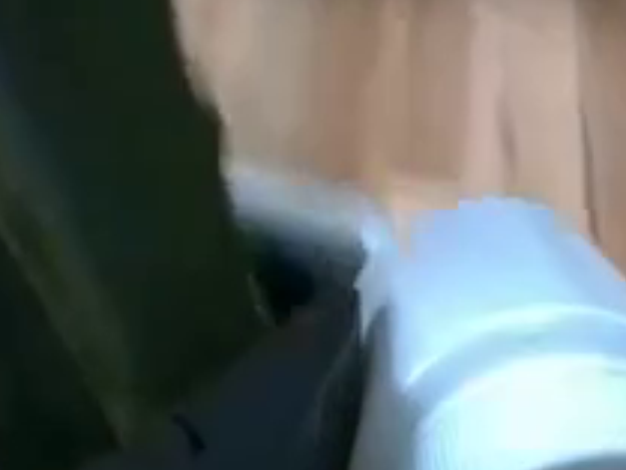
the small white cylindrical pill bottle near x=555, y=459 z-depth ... 7.4 centimetres
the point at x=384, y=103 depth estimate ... 48.3 centimetres
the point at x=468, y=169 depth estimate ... 45.1 centimetres
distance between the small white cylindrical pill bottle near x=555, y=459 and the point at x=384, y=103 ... 41.8 centimetres
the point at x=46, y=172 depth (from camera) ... 14.0 centimetres
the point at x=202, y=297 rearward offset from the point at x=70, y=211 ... 3.8 centimetres
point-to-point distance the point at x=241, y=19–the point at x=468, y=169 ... 16.2 centimetres
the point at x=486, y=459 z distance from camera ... 7.7 centimetres
